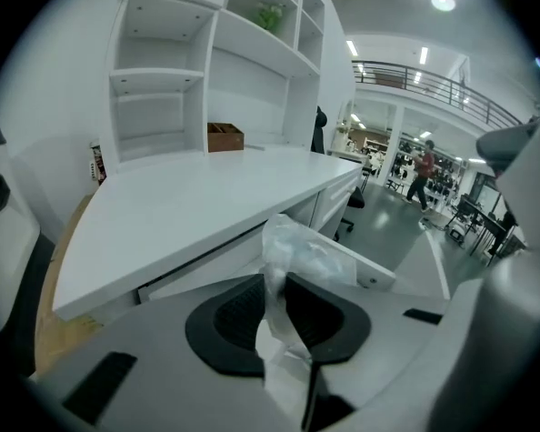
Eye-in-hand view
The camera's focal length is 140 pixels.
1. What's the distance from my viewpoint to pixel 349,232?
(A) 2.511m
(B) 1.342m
(B)
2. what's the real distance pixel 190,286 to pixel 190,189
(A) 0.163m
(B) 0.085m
(A)
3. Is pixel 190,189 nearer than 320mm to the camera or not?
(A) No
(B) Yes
(B)
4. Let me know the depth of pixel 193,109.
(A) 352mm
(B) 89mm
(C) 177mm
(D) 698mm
(A)
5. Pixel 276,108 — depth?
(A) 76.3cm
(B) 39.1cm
(A)
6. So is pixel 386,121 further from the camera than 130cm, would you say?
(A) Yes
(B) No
(A)
